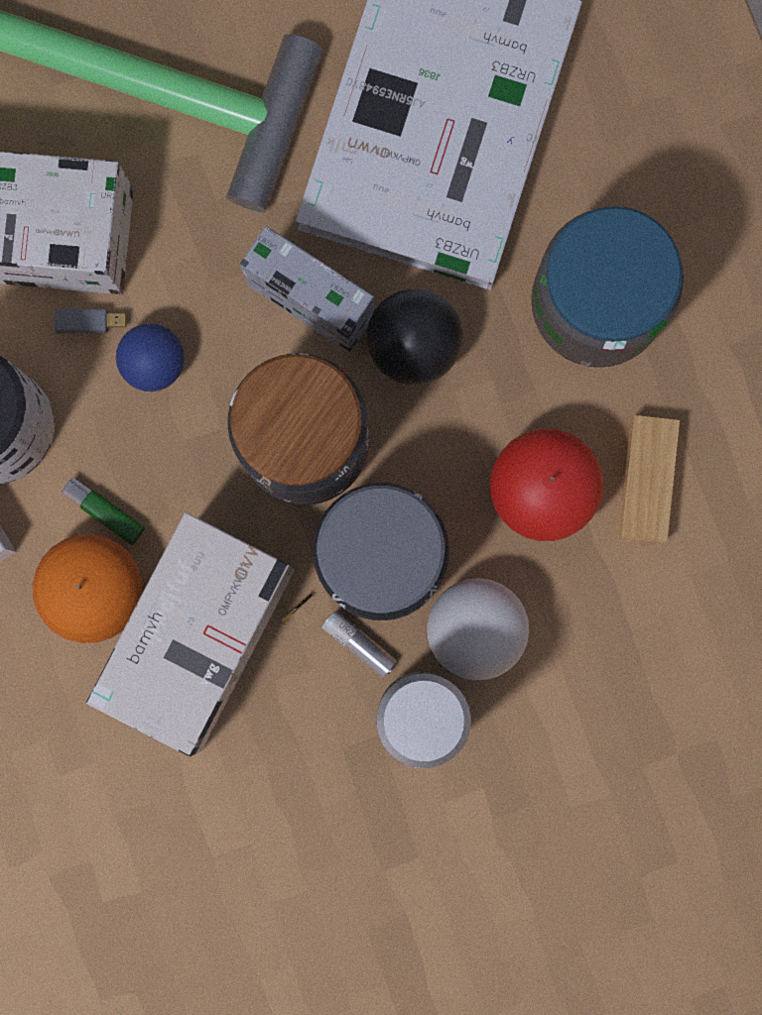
The camera is separated from the point at [475, 81] by 125.7 cm.
The camera is separated from the jar located at [381, 551] by 116.5 cm.
The camera is separated from the box located at [308, 288] by 119.9 cm.
The camera is separated from the point at [219, 583] by 118.7 cm.
